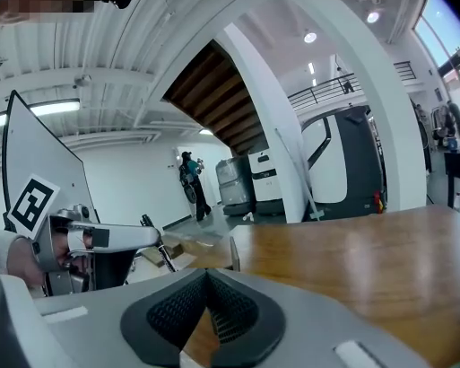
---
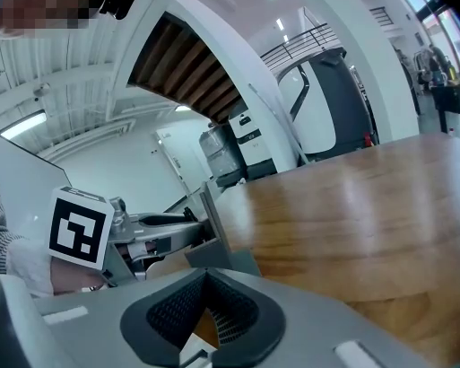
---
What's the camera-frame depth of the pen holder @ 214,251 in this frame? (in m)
It's about 0.16 m away.
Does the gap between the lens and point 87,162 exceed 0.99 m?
yes
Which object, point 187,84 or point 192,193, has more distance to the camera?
Point 192,193 is the farther one.
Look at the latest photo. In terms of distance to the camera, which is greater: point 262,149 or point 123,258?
Point 262,149, by depth.
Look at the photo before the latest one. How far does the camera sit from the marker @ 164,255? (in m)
It's 0.15 m away.
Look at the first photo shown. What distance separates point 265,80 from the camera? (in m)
1.58 m, roughly.
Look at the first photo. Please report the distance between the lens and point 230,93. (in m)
Somewhere near 2.12 m.
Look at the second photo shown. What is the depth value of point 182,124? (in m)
It's 3.85 m away.
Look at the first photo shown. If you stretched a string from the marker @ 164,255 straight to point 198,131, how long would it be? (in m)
Just about 3.95 m.
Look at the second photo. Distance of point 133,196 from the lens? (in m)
Roughly 2.50 m.
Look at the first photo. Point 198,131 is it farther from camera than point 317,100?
no
